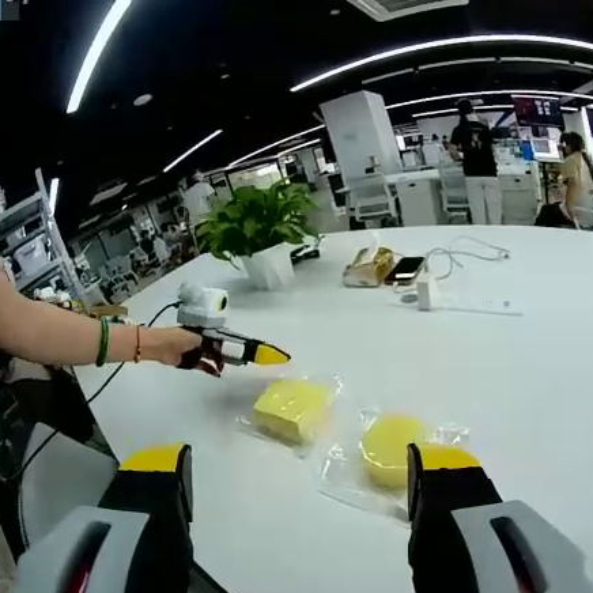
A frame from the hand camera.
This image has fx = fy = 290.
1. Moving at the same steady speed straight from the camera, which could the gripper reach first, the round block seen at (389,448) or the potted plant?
The round block.
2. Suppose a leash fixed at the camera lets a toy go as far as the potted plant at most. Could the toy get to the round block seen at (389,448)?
Yes.
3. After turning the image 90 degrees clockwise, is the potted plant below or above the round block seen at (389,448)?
Above.
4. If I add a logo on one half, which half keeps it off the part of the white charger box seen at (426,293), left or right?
Left.
